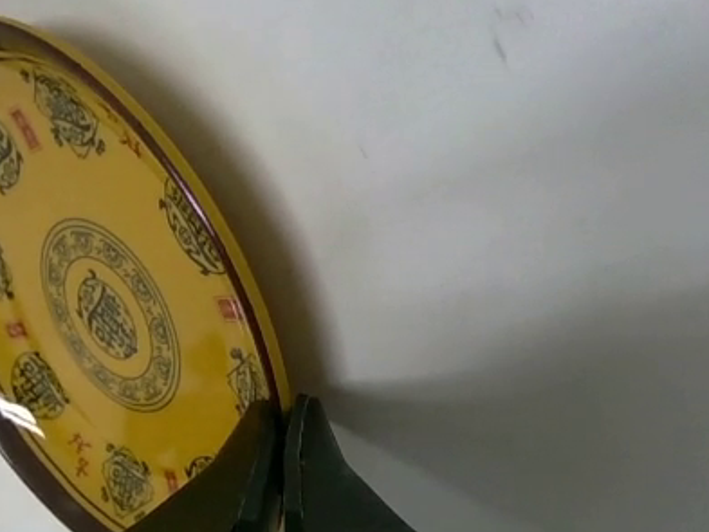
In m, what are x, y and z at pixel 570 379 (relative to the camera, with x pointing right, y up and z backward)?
(0.034, -0.018, -0.112)

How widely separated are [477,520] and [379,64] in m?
0.085

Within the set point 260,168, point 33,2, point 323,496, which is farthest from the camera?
point 33,2

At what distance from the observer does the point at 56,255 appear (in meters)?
0.177

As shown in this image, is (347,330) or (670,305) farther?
(347,330)

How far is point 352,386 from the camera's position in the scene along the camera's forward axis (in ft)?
0.464

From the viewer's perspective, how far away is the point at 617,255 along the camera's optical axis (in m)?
0.102

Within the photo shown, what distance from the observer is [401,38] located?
0.109 meters

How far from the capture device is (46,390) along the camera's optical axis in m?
0.208

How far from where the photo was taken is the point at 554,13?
3.76 inches

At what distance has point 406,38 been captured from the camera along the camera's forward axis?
0.357 ft

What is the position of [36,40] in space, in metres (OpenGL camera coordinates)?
(-0.063, 0.044, -0.141)

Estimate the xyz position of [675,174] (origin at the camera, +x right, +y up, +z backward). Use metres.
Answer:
(0.041, 0.012, -0.094)

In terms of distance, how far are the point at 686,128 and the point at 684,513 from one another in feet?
0.192

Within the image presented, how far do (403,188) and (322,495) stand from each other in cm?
5.2

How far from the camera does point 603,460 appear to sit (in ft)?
0.375

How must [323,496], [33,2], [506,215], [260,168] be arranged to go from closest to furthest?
[323,496] < [506,215] < [260,168] < [33,2]

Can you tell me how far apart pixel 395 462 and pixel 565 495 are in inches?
1.37

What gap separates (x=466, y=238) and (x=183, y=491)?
58 millimetres

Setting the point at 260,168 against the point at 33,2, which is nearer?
the point at 260,168

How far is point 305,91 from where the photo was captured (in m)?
0.122

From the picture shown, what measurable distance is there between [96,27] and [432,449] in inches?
4.28

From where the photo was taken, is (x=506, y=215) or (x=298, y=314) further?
(x=298, y=314)
